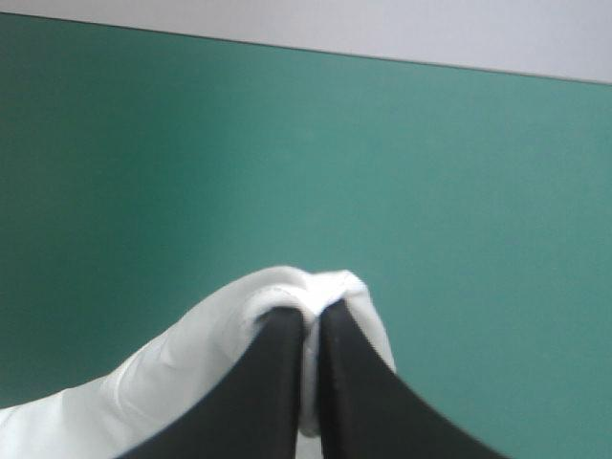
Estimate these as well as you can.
depth of the spot at pixel (x=577, y=429) (metres): 0.284
the spot at pixel (x=515, y=265) depth (from camera) (metres): 0.325
the spot at pixel (x=51, y=299) range from camera (metres): 0.313
the spot at pixel (x=471, y=137) z distance from camera (metres): 0.366
range the spot at pixel (x=471, y=137) to the spot at pixel (x=163, y=171) (metres): 0.237
lens-to-spot at pixel (x=163, y=171) distance (metres): 0.354
nearest pick (the spot at pixel (x=347, y=398), the spot at pixel (x=142, y=220)): spot at pixel (x=347, y=398)
